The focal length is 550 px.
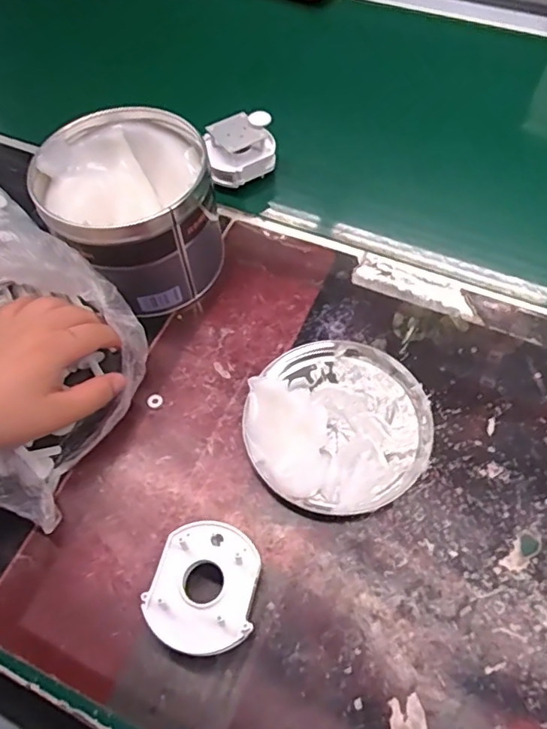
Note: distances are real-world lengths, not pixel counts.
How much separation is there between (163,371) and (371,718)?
264 mm

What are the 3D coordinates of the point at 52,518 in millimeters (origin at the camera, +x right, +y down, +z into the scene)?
(-142, 99, 353)

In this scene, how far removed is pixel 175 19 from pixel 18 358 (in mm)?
790

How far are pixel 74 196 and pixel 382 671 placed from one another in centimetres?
38.7

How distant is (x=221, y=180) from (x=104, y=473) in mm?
277

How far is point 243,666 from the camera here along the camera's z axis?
0.32 metres

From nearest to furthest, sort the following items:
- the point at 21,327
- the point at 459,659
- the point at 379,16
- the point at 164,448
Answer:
1. the point at 459,659
2. the point at 21,327
3. the point at 164,448
4. the point at 379,16

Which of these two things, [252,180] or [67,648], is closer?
[67,648]

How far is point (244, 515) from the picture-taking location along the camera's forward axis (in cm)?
36.6

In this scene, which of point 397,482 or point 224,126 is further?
point 224,126

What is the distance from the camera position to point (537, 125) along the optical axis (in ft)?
2.54

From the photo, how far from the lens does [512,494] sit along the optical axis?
366mm

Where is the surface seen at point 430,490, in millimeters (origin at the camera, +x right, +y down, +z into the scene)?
(105, 85, 369)

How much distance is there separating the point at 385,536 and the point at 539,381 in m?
0.17

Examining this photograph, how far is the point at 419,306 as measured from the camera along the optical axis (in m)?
0.45

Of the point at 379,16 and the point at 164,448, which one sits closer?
the point at 164,448

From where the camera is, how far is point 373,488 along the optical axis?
1.209ft

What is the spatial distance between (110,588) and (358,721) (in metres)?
0.17

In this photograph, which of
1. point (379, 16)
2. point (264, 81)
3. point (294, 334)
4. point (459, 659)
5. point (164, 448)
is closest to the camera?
point (459, 659)

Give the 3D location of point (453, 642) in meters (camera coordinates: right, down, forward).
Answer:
(0.106, 0.163, 0.322)

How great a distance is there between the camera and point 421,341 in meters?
0.43

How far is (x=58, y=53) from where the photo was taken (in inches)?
41.18

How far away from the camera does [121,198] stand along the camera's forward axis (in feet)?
1.42
